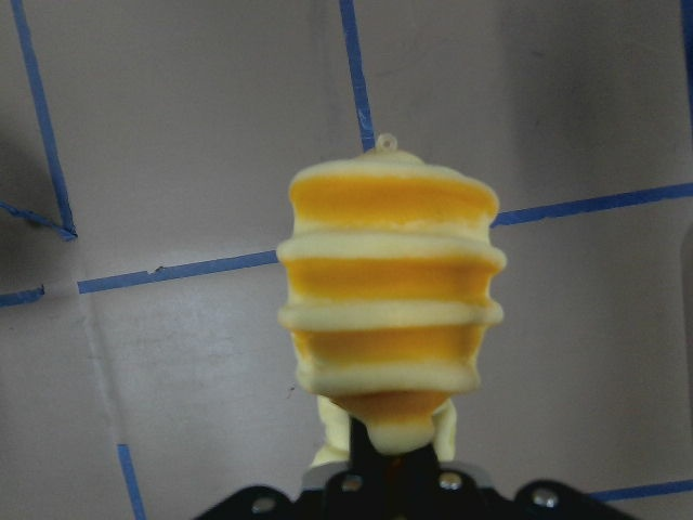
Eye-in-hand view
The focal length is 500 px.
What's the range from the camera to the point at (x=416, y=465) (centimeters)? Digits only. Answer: 12.5
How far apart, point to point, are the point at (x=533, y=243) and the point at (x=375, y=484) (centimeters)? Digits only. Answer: 30.7
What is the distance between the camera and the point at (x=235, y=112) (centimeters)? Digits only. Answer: 37.8
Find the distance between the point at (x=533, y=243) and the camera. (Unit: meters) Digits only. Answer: 0.383
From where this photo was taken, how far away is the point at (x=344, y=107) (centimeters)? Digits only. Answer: 37.4
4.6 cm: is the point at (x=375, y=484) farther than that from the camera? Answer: Yes.
